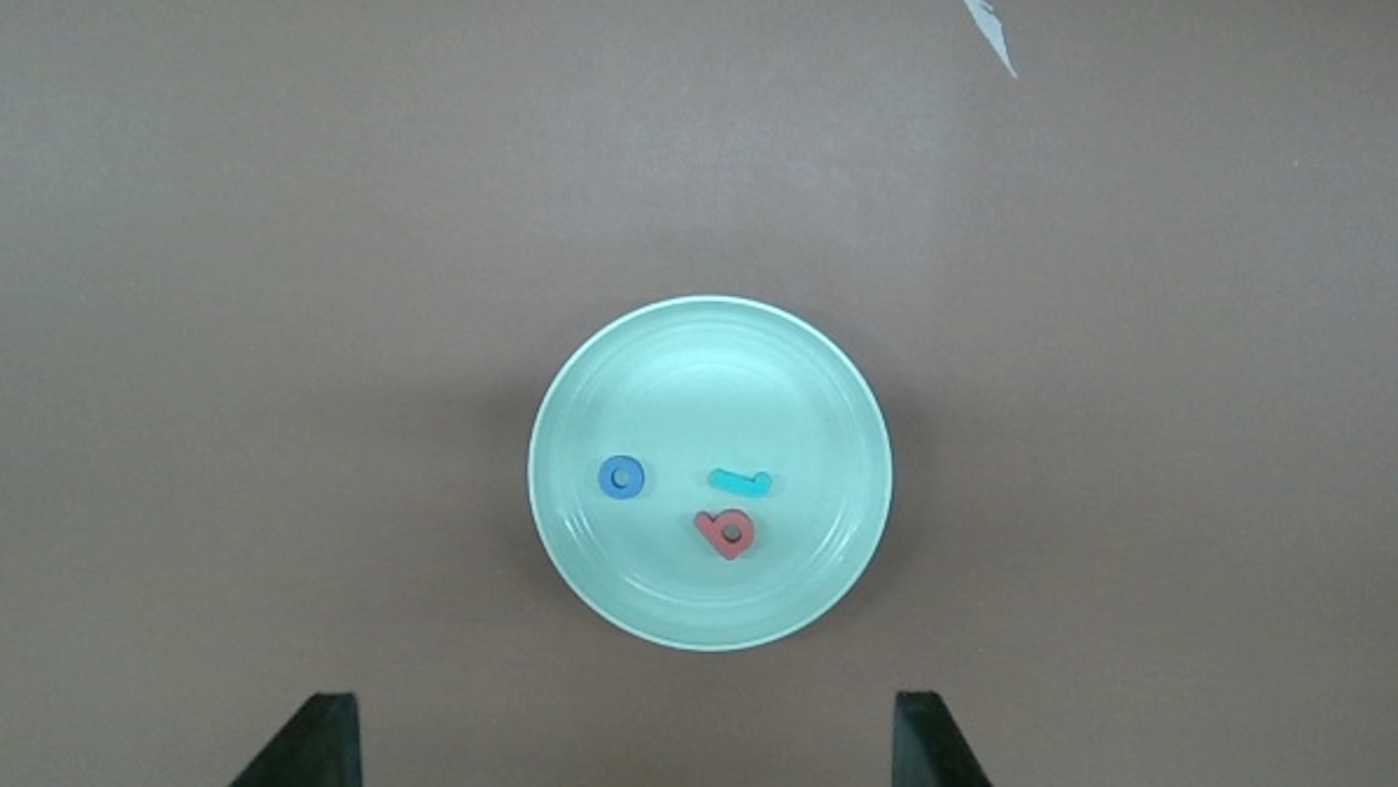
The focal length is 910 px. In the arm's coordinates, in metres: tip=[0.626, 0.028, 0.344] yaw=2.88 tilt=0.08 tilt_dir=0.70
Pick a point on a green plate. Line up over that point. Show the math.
Green plate: at (743, 416)
Where the gripper would land: (696, 386)
Gap right in the image ≈ 0.026 m
Gap up in the image ≈ -0.017 m
Image right, in the arm's axes = (cos(yaw), sin(yaw)) = (cos(2.88), sin(2.88)) = (-0.966, 0.259)
Image up, in the arm's axes = (-sin(yaw), cos(yaw)) = (-0.259, -0.966)
Move = gap right * image right + gap up * image up = 0.026 * (-0.966, 0.259) + (-0.017) * (-0.259, -0.966) = (-0.021, 0.023) m
Target = tip + move = (0.626, 0.028) + (-0.021, 0.023) = (0.605, 0.051) m
Distance to move = sqrt((-0.021)^2 + 0.023^2) = 0.031 m
Lined up already (within 0.02 m)? 0.031 >= 0.02, so no
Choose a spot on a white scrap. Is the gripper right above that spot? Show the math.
White scrap: at (983, 10)
Where the gripper would land: (696, 386)
Gap right in the image ≈ 0.157 m
Gap up in the image ≈ 0.201 m
Image right, in the arm's axes = (cos(yaw), sin(yaw)) = (cos(2.88), sin(2.88)) = (-0.966, 0.259)
Image up, in the arm's axes = (-sin(yaw), cos(yaw)) = (-0.259, -0.966)
Move = gap right * image right + gap up * image up = 0.157 * (-0.966, 0.259) + 0.201 * (-0.259, -0.966) = (-0.204, -0.154) m
Target = tip + move = (0.626, 0.028) + (-0.204, -0.154) = (0.422, -0.126) m
Distance to move = sqrt((-0.204)^2 + (-0.154)^2) = 0.256 m
Lined up (within 0.02 m)? 0.256 >= 0.02, so no
